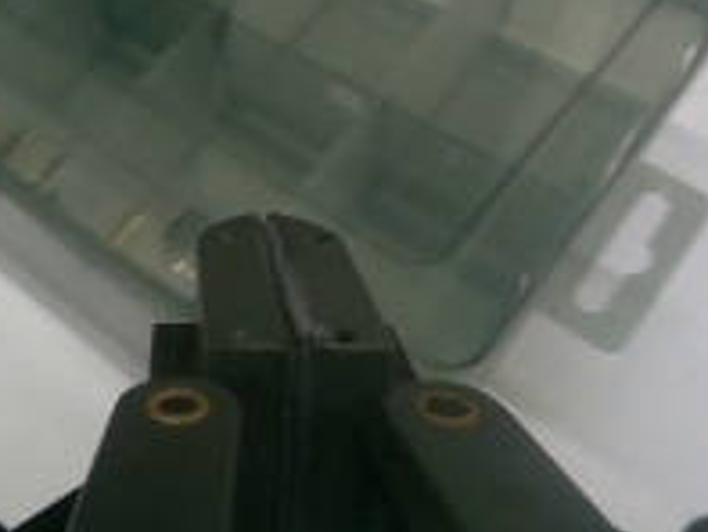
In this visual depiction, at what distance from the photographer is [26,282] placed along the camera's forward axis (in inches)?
7.98

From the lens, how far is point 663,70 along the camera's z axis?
0.594ft

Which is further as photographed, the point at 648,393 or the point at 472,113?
the point at 472,113

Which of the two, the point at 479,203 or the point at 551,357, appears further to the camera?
the point at 551,357

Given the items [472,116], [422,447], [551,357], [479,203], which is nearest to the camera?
[422,447]

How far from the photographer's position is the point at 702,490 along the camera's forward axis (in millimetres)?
189

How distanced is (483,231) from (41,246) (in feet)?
0.394

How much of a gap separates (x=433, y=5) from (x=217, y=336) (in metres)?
0.188

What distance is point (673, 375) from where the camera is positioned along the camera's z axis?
7.84 inches

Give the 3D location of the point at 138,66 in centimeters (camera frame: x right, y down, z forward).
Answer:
(-6.6, -6.1, 23.1)

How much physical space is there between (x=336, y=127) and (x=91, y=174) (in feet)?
0.212

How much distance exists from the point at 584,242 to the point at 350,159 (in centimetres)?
6.8

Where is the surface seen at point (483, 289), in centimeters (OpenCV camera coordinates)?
(2.4, 0.4, 15.8)

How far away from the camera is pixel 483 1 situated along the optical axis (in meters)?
0.205

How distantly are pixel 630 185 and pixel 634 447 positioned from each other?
6.9 cm

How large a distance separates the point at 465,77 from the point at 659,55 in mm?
59

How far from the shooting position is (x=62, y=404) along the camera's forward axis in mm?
190

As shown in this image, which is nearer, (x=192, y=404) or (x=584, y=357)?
(x=192, y=404)

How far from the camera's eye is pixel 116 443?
64 millimetres

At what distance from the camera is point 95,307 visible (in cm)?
20.0

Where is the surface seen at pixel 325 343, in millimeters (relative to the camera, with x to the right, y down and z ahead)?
(-3, 8, 79)

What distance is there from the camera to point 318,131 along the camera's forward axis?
210 millimetres

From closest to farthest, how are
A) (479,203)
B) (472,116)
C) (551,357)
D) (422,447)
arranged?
(422,447)
(479,203)
(551,357)
(472,116)
